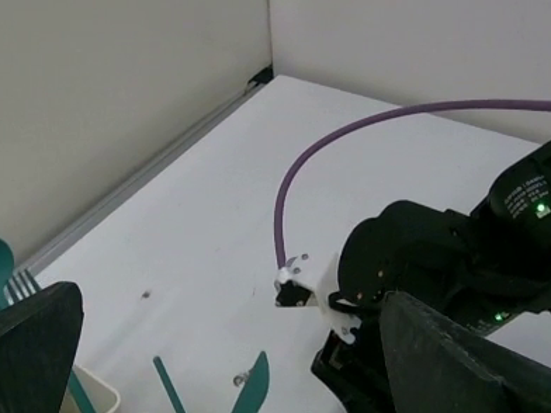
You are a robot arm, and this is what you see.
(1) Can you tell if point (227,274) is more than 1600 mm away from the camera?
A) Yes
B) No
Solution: B)
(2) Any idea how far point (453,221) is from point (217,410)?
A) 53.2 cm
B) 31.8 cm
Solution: B)
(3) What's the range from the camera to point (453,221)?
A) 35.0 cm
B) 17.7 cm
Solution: A)
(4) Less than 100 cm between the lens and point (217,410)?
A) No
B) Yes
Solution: B)
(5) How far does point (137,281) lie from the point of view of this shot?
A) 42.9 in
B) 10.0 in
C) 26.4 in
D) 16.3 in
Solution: C)
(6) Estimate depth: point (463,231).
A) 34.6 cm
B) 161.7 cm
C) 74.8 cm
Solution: A)
